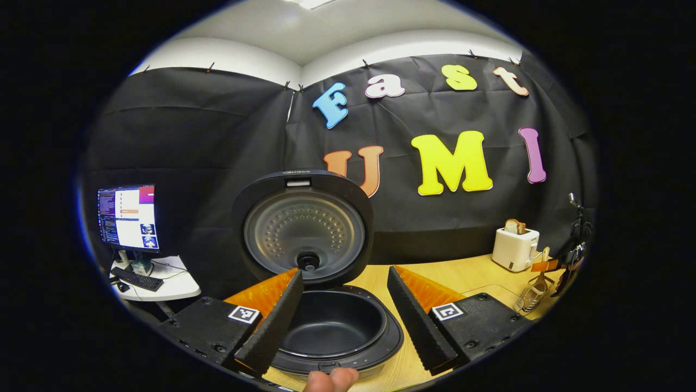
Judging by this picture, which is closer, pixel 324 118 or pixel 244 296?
pixel 244 296

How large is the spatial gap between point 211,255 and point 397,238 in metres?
0.92

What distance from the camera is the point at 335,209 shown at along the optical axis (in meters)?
0.24

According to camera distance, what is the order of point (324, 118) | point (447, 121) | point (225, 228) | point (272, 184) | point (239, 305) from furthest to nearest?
1. point (324, 118)
2. point (225, 228)
3. point (447, 121)
4. point (272, 184)
5. point (239, 305)

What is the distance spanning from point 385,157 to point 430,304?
73.9 centimetres

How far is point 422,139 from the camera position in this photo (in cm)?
64.3

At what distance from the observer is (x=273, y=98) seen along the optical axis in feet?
2.90

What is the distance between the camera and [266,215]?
224mm

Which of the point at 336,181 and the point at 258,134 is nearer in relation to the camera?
the point at 336,181

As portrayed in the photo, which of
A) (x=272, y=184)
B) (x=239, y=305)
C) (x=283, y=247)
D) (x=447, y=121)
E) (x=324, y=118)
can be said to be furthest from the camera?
(x=324, y=118)

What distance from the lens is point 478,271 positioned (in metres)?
0.44

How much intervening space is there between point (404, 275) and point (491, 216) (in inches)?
26.00

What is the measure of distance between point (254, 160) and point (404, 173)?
0.78 metres

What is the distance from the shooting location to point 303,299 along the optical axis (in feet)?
0.87

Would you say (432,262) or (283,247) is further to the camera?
(432,262)

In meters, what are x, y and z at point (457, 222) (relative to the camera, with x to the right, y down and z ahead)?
(0.445, 0.113, 0.587)

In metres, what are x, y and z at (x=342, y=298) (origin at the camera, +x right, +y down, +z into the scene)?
(-0.007, 0.210, 0.270)

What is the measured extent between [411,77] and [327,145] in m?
0.64

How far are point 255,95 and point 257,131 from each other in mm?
298

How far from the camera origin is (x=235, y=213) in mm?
198

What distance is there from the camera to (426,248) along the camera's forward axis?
65.1 centimetres

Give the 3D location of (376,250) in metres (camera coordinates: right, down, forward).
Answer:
(0.135, 0.266, 0.741)

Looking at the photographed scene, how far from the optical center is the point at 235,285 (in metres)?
0.70
